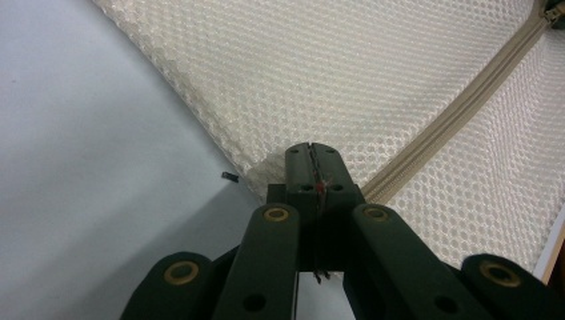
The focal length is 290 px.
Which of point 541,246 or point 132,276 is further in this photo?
point 541,246

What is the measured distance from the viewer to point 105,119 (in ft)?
0.327

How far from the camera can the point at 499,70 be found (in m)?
0.162

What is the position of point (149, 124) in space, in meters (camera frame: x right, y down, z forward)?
(-0.048, -0.013, 0.103)

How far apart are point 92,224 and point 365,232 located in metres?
0.083

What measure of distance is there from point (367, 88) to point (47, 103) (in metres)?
0.125

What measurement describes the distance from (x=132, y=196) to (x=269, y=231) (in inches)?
2.26

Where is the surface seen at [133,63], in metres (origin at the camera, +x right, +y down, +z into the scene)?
(-0.056, -0.036, 0.107)

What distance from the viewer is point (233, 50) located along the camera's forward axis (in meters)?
0.119

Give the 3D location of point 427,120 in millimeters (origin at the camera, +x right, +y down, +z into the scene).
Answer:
(68, -19, 137)

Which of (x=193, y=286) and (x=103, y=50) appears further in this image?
(x=103, y=50)

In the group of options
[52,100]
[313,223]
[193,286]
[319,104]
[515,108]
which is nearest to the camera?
[193,286]

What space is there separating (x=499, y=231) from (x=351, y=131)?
77 millimetres

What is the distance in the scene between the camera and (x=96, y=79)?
10.2 centimetres

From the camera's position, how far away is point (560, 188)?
14.8 cm

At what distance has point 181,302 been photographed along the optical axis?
49mm

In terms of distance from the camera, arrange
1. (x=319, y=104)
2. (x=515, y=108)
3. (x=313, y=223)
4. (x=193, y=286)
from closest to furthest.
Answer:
(x=193, y=286) → (x=313, y=223) → (x=319, y=104) → (x=515, y=108)

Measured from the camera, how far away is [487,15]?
0.172 metres

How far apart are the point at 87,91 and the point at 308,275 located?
0.102 metres

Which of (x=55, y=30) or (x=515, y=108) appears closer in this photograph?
(x=55, y=30)

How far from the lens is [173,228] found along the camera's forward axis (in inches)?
3.81

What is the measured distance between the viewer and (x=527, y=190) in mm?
141

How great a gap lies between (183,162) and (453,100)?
0.422 ft
